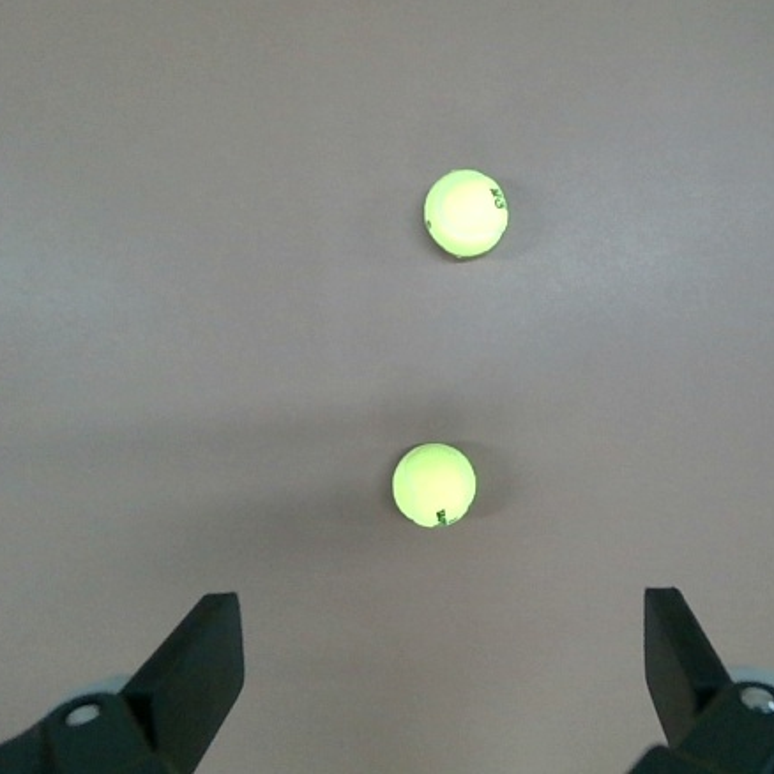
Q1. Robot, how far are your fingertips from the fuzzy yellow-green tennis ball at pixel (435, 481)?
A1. 383 millimeters, roughly.

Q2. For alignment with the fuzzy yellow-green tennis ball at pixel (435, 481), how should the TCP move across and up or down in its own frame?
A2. It's 27 millimeters to the left and 86 millimeters down.

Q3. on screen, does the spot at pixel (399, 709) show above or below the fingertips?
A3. In the image, the spot at pixel (399, 709) is below the fingertips.

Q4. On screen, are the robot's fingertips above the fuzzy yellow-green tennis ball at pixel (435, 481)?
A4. No.

